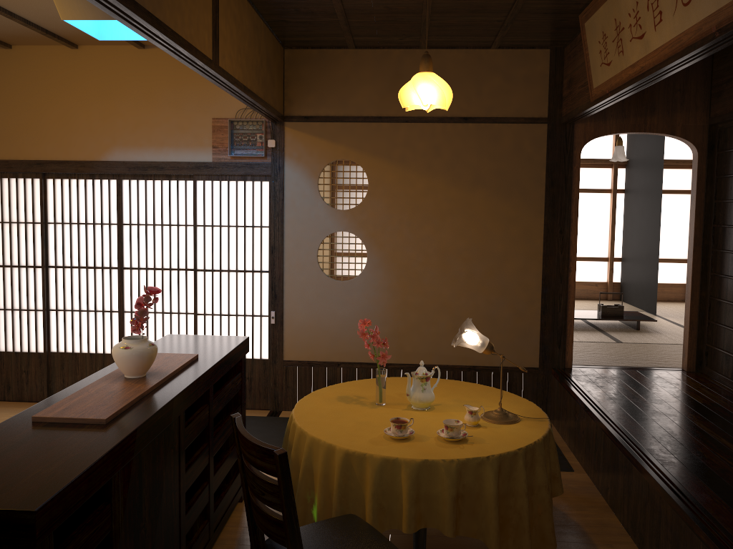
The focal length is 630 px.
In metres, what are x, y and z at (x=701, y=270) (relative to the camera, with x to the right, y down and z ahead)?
(2.71, 0.12, 5.12)

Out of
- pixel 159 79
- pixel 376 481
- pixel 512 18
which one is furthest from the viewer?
pixel 159 79

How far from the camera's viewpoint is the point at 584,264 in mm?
13447

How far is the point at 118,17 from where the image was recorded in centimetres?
239

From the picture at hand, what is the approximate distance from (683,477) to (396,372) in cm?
258

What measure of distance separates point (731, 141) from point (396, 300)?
2.86m

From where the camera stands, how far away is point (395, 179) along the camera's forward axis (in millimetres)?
5226

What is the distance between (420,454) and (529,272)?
112 inches

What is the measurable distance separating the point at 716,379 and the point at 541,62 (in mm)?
2849

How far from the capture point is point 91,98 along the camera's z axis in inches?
210

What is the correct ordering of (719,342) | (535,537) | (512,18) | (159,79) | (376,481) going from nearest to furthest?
(376,481)
(535,537)
(512,18)
(719,342)
(159,79)

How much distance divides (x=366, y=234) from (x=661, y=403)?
2515mm

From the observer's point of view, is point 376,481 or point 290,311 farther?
point 290,311

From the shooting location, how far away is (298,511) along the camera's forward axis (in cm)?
292

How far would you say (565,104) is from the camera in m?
5.01

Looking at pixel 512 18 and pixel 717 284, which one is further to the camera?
pixel 717 284

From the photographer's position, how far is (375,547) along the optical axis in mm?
2354

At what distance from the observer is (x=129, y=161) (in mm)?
5337

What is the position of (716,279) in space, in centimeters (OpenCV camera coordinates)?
(277, 18, 501)

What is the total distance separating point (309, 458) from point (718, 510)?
5.95ft

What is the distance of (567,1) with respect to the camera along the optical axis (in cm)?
397

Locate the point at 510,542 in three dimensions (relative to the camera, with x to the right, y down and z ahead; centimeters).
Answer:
(63, 126, 278)

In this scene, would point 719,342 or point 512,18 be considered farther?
point 719,342
